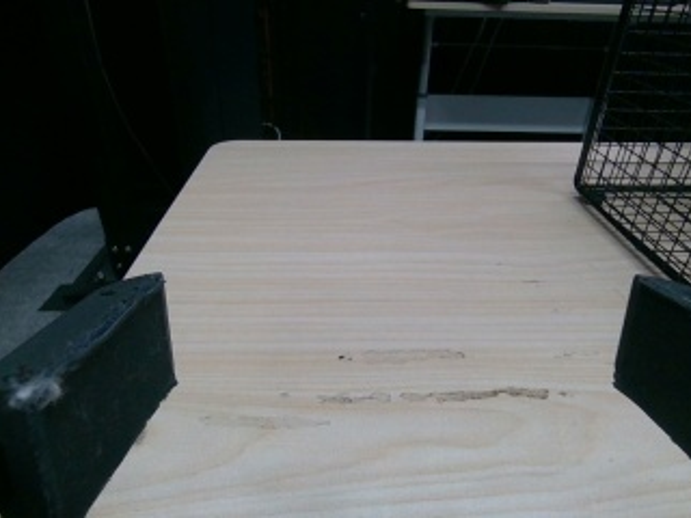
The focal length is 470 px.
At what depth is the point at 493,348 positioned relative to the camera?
22.1 cm

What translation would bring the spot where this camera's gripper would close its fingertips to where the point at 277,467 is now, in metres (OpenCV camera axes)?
(-0.035, 0.067, 0.053)

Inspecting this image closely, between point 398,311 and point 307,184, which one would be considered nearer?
point 398,311

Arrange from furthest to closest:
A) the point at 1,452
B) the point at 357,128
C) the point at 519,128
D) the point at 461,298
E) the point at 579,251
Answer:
the point at 357,128 → the point at 519,128 → the point at 579,251 → the point at 461,298 → the point at 1,452

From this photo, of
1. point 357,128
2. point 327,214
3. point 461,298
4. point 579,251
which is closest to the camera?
point 461,298

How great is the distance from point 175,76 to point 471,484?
1.416 m

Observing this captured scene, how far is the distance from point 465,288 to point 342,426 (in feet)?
0.386

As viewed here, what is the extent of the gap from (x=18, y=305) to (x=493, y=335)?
152.0 centimetres

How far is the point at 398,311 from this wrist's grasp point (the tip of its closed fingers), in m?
0.135

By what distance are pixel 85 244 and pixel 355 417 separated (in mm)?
1729

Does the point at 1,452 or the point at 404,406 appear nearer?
the point at 1,452

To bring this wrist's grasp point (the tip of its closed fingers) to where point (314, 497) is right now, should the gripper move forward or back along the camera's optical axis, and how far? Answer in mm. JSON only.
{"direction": "forward", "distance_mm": 44}

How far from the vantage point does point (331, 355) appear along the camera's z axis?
21.7 cm

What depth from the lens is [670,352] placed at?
0.077 meters

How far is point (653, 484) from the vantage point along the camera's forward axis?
0.160 metres

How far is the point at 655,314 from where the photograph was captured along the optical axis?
0.257 feet

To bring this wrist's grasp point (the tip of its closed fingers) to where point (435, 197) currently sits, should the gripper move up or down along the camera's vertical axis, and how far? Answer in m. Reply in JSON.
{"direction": "up", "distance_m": 0.056}

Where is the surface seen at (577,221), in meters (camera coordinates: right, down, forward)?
(0.169, -0.028, 0.338)

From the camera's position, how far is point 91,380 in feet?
0.208

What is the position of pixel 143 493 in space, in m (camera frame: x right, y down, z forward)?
(-0.068, 0.079, 0.158)

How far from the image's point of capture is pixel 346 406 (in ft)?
0.626

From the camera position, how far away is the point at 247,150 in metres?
0.462

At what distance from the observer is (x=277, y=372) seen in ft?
0.681

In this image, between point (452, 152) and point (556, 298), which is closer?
point (556, 298)

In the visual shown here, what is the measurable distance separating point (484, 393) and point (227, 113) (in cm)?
138.4

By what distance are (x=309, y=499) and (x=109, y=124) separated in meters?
1.346

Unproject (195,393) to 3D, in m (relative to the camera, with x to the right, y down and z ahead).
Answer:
(-0.063, 0.056, 0.196)
